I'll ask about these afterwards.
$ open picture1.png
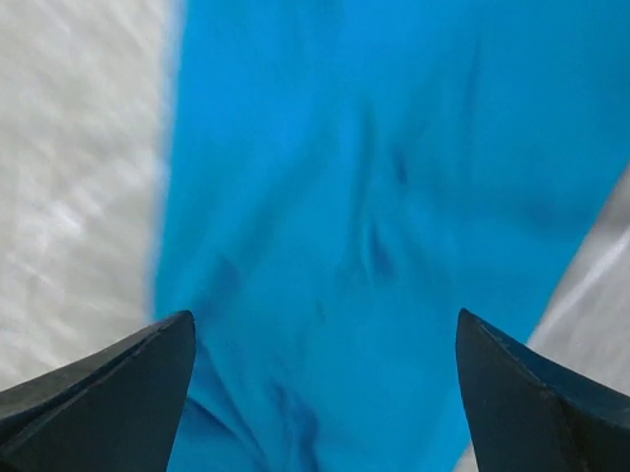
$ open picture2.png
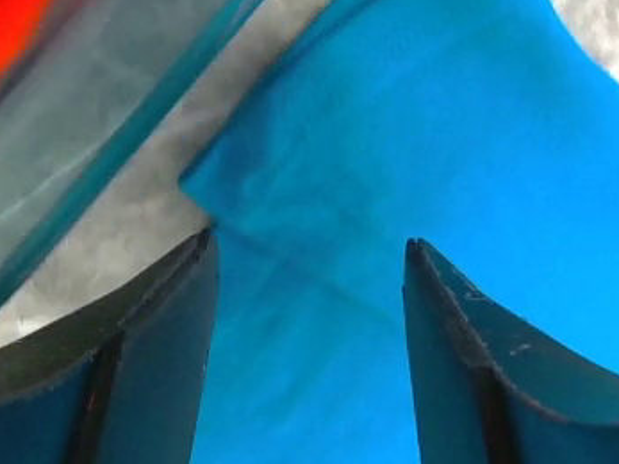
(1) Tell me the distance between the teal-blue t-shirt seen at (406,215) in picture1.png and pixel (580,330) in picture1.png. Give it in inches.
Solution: approx 3.7 inches
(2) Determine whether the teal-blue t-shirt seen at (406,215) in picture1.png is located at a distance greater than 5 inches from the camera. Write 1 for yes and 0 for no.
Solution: 1
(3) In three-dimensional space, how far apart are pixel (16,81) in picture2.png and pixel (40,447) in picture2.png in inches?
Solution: ~4.0 inches
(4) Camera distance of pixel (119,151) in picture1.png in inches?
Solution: About 11.1 inches from the camera.
